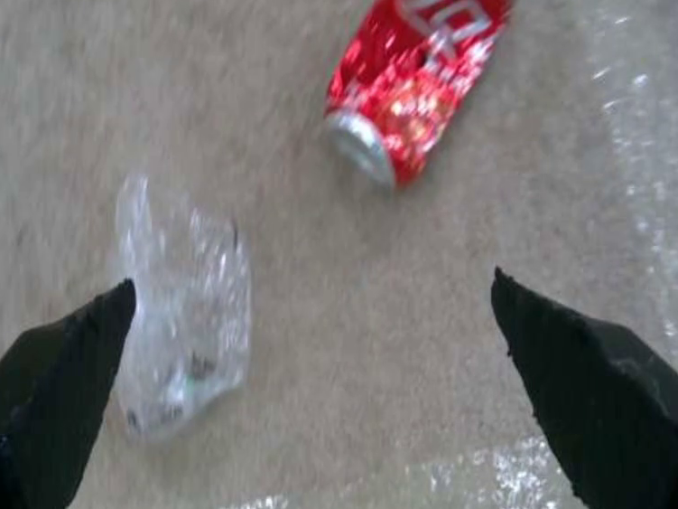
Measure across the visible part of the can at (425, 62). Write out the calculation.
Actual span ≈ 7.4 cm
Endpoints: (361, 23), (470, 90)
Span in the image = √((470 - 361)² + (90 - 23)²) = 128 px
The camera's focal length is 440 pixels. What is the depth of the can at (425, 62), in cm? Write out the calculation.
Depth = focal length · actual span / span in the image = 440 · 7.4 / 128 = 25.4 cm
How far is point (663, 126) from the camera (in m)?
0.267
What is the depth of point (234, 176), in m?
0.324
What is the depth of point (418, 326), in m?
0.285
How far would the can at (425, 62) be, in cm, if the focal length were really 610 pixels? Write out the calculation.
Depth = focal length · actual span / span in the image = 610 · 7.4 / 128 = 35.3 cm
